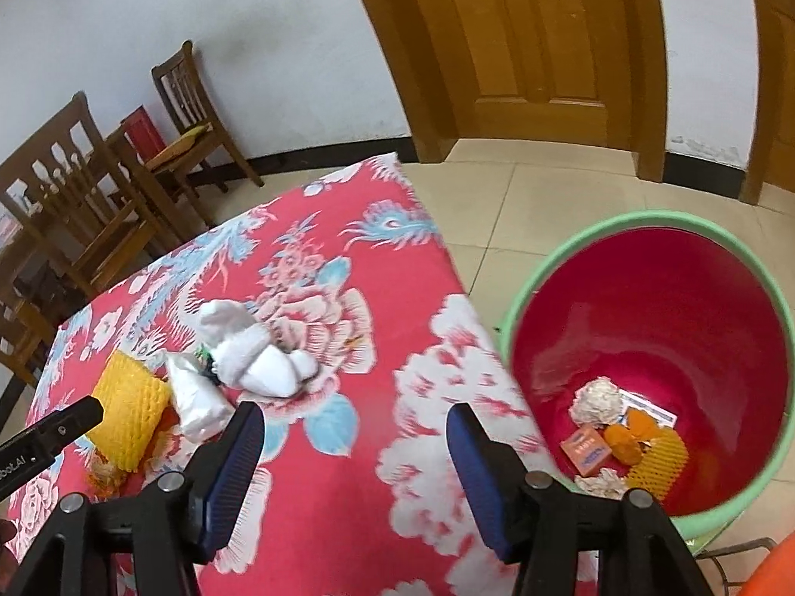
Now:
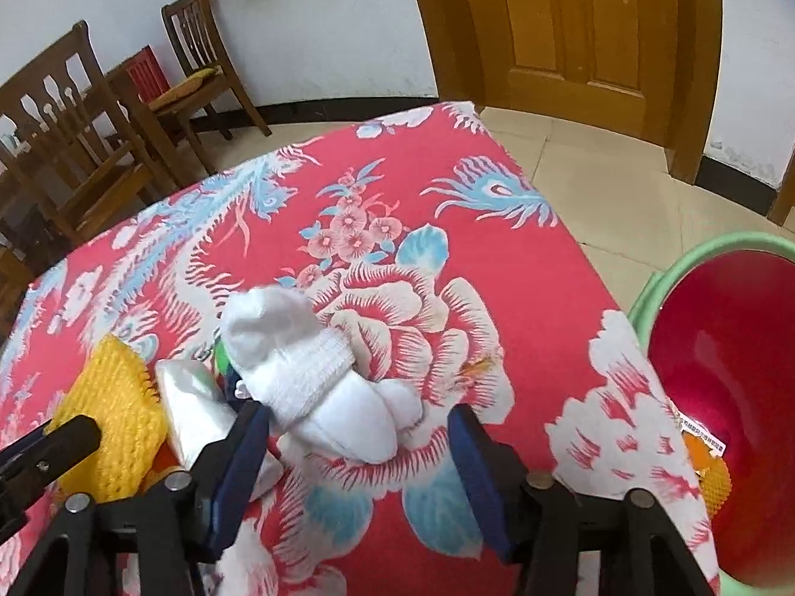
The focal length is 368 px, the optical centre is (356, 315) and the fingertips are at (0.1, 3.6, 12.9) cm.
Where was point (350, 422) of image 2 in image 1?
[268, 373]
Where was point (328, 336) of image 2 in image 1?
[258, 325]
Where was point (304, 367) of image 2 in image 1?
[242, 342]
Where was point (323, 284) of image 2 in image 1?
[270, 303]
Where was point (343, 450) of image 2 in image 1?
[265, 391]
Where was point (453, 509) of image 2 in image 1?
[334, 426]
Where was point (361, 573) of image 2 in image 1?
[280, 470]
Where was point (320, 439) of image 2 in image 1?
[252, 385]
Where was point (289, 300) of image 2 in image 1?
[232, 306]
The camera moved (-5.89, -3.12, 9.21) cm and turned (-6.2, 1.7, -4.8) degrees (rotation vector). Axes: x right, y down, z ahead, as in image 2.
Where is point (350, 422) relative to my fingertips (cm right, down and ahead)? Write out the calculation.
In image 1: (268, 373)
Lens distortion: small
Corrected for the turn = (268, 373) rotated by (6.2, -1.7, 4.8) degrees = (254, 325)
Disparity in y = 325 - 422 = -97 px
Pixels from centre = 325 - 315 = 10 px
Depth = (focal length · move down - pixels from centre · move ahead) / disparity = (368 · (-3.12) - 10 · 9.21) / (-97) = (-1148.16 - 92.1) / (-97) = -1240.26 / (-97) = 12.8 cm
Right of the camera = (x - centre x) · depth / focal length = (350 - 356) · 12.8 / 368 = -0.2 cm
Down from the camera = (y - centre y) · depth / focal length = (422 - 315) · 12.8 / 368 = 3.7 cm
From the fingertips = (right, down, depth) - fingertips = (-0.2, 3.7, 12.8) - (0.1, 3.6, 12.9) = (-0.3, 0.1, -0.1) cm
Would the fingertips close on that exact spot? yes
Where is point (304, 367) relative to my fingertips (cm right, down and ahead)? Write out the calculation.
In image 1: (242, 342)
Lens distortion: small
Corrected for the turn = (242, 342) rotated by (6.2, -1.7, 4.8) degrees = (230, 292)
Disparity in y = 292 - 367 = -75 px
Pixels from centre = 292 - 315 = -23 px
Depth = (focal length · move down - pixels from centre · move ahead) / disparity = (368 · (-3.12) - (-23) · 9.21) / (-75) = (-1148.16 - (-211.83)) / (-75) = -936.33 / (-75) = 12.5 cm
Right of the camera = (x - centre x) · depth / focal length = (304 - 356) · 12.5 / 368 = -1.8 cm
Down from the camera = (y - centre y) · depth / focal length = (367 - 315) · 12.5 / 368 = 1.8 cm
From the fingertips = (right, down, depth) - fingertips = (-1.8, 1.8, 12.5) - (0.1, 3.6, 12.9) = (-1.9, -1.8, -0.4) cm
Would the fingertips close on that exact spot? no
